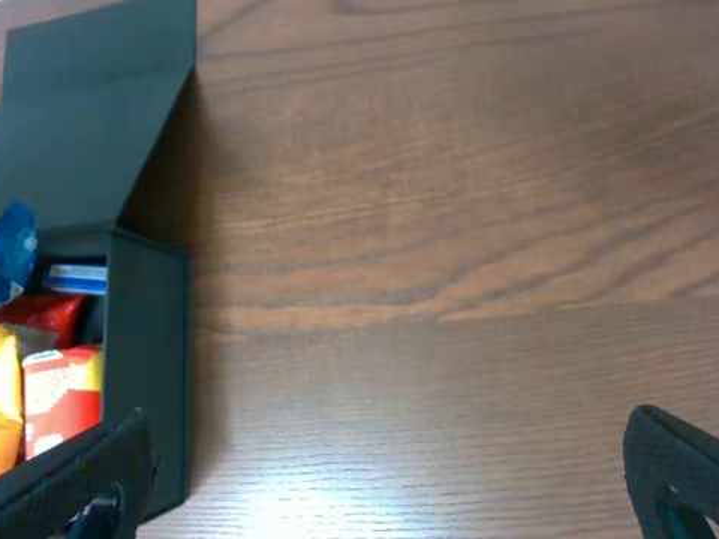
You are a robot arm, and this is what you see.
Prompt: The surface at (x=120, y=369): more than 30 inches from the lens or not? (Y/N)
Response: N.

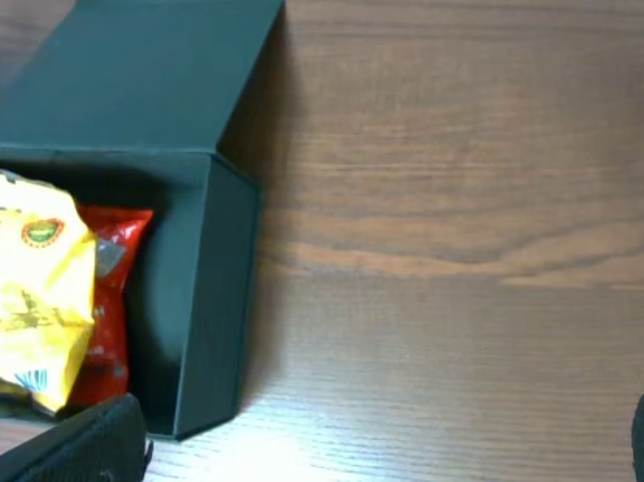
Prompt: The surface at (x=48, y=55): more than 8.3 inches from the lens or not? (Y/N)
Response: Y.

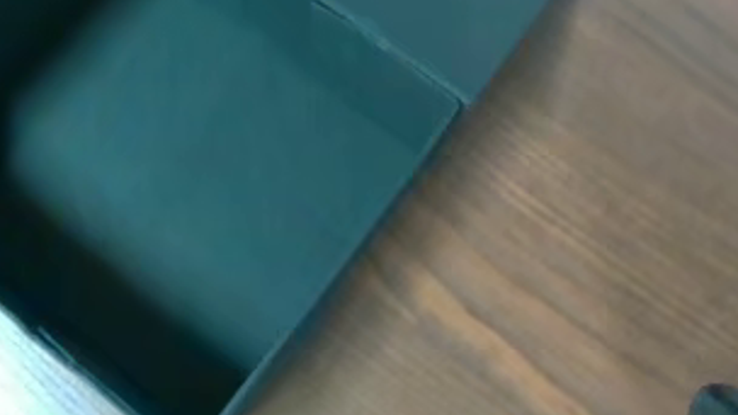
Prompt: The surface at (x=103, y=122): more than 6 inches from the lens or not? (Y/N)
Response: Y.

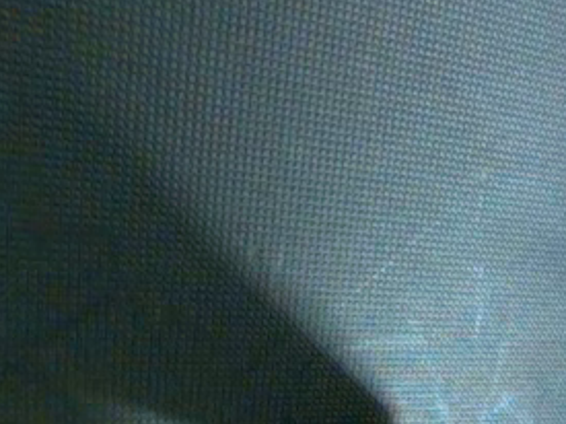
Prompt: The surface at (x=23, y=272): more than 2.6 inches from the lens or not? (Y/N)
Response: Y.

